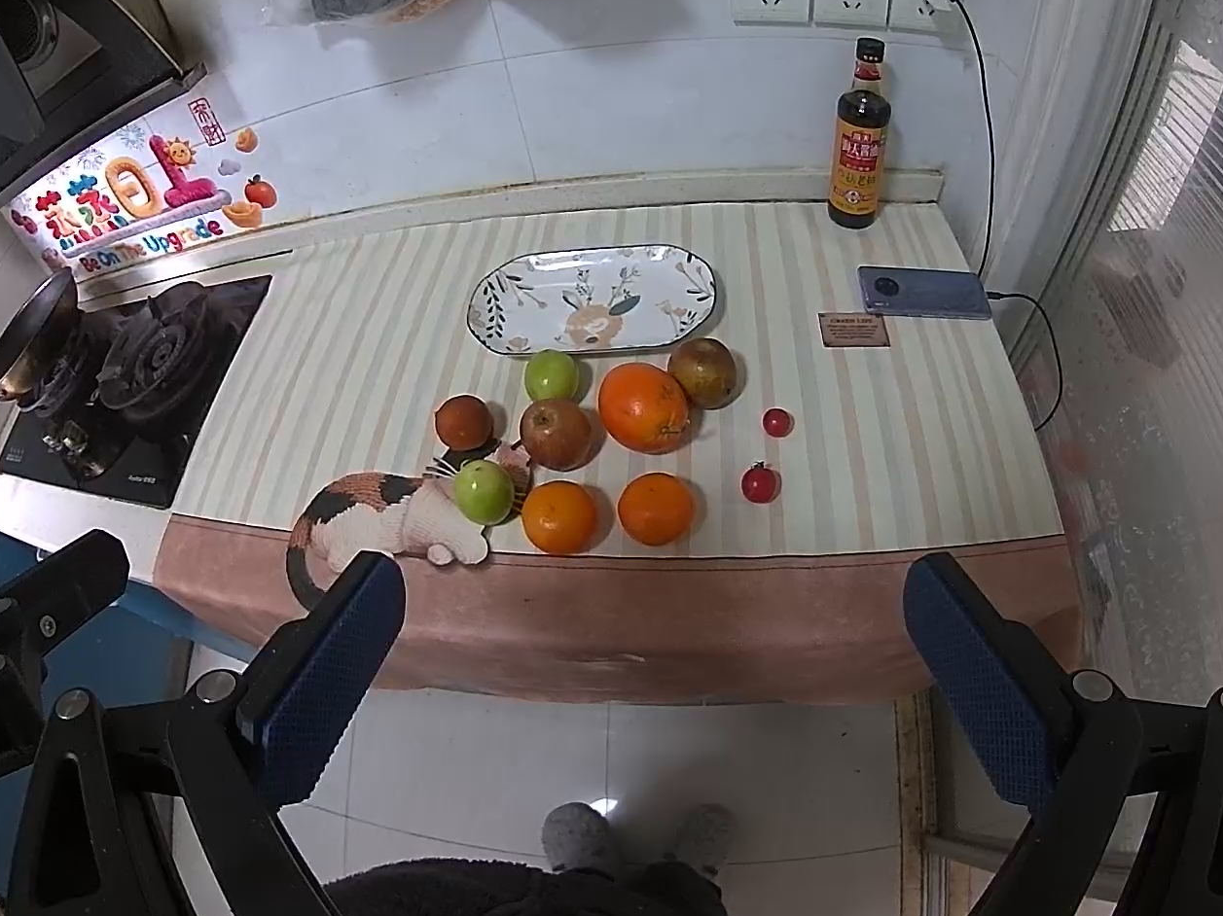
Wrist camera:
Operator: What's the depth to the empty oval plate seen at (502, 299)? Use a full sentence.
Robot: Seen from the camera, the empty oval plate seen at (502, 299) lies at a depth of 68.9 centimeters.
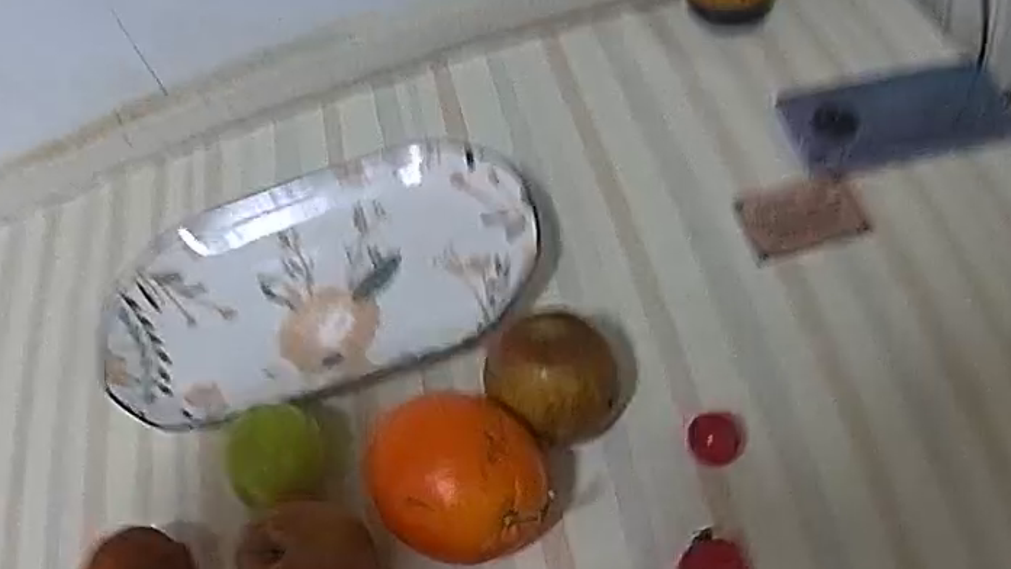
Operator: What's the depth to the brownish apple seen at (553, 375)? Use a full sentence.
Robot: Seen from the camera, the brownish apple seen at (553, 375) lies at a depth of 41.7 centimeters.
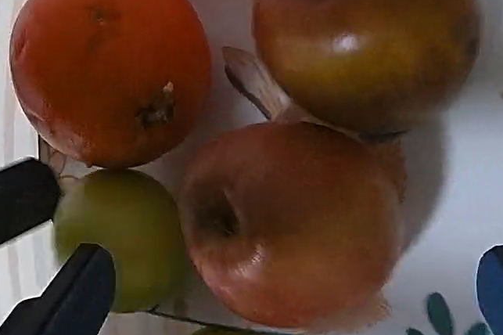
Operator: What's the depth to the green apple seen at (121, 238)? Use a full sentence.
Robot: Seen from the camera, the green apple seen at (121, 238) lies at a depth of 15.1 centimeters.
